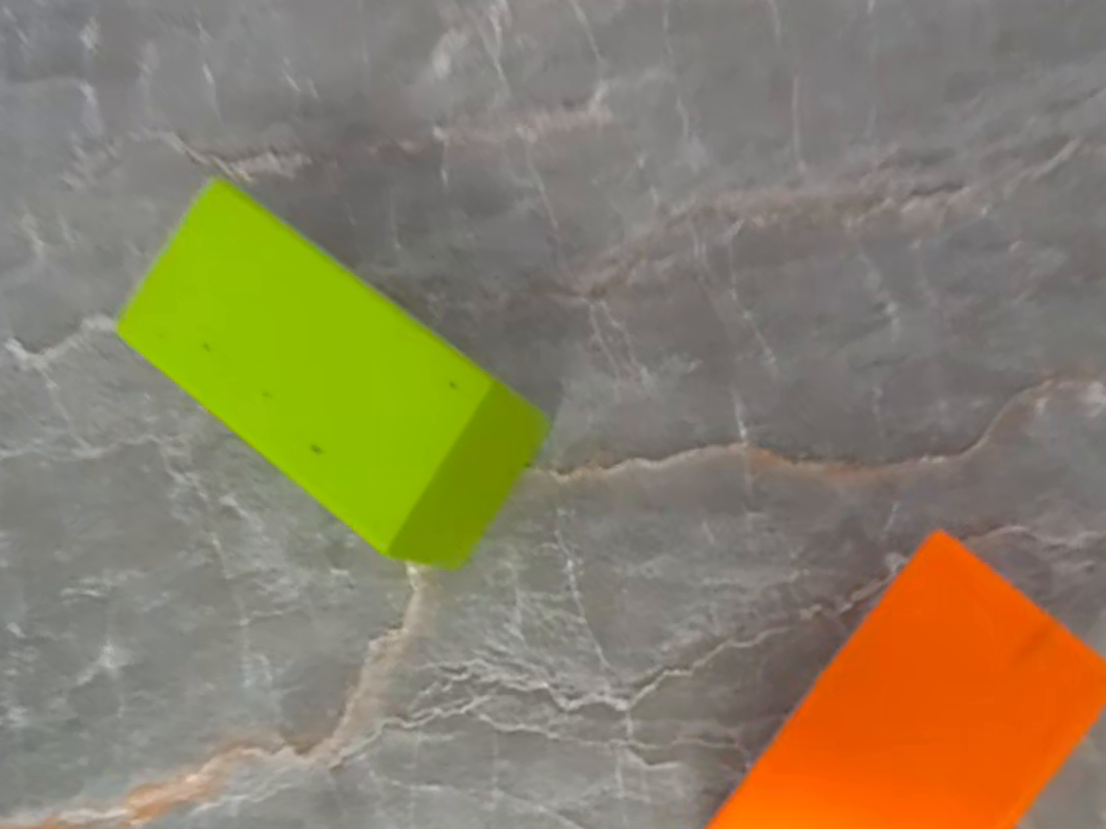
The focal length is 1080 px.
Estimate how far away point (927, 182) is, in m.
0.18
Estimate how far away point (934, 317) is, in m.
0.18
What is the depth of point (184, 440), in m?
0.20
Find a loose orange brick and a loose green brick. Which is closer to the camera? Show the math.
Loose orange brick: pixel (897, 781), depth ≈ 14.2 cm
Loose green brick: pixel (330, 366), depth ≈ 16.7 cm
Comparison: 14.2 < 16.7
Closer to the camera: loose orange brick
